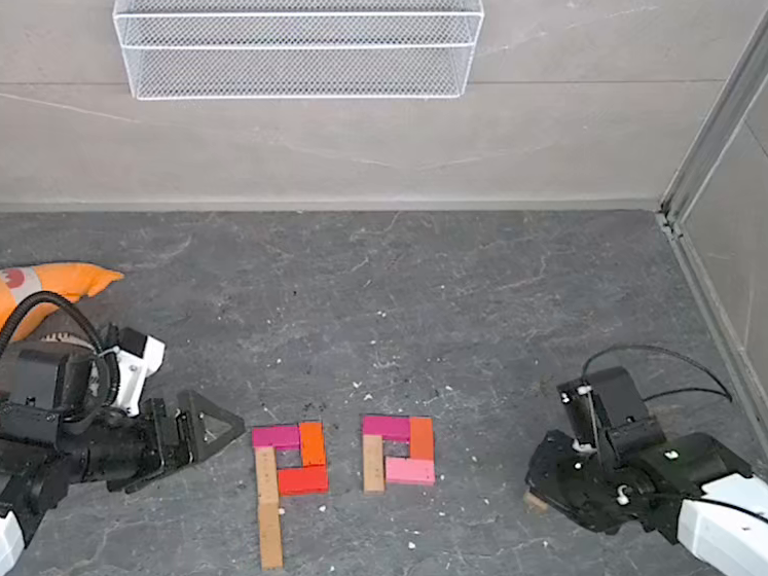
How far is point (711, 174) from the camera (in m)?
1.190
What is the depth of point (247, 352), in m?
1.058
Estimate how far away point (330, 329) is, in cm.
107.9
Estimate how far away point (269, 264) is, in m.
1.163
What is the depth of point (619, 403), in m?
0.660
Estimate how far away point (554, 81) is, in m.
1.087
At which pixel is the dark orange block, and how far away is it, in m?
(422, 434), 0.965 m
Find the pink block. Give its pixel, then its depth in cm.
(399, 471), 92.8 cm
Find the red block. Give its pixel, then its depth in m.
(309, 476), 0.934 m
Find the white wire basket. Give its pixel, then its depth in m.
(255, 44), 0.952 m
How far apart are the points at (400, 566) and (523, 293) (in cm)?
46.1
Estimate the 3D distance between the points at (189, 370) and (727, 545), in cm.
67.6
